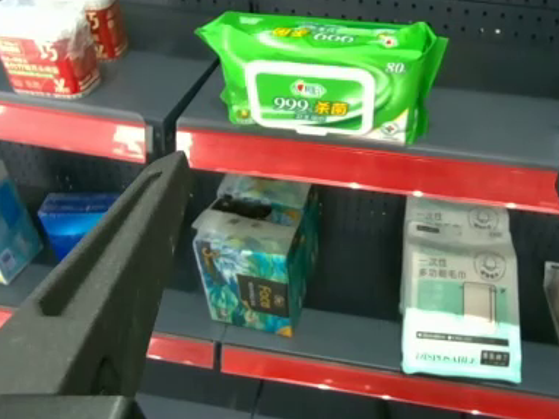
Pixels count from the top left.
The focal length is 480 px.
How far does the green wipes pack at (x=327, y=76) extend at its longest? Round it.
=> I make the green wipes pack at (x=327, y=76) about 19 cm.
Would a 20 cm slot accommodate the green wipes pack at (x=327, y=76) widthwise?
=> Yep.
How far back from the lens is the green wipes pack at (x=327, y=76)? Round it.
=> Maybe 41 cm.
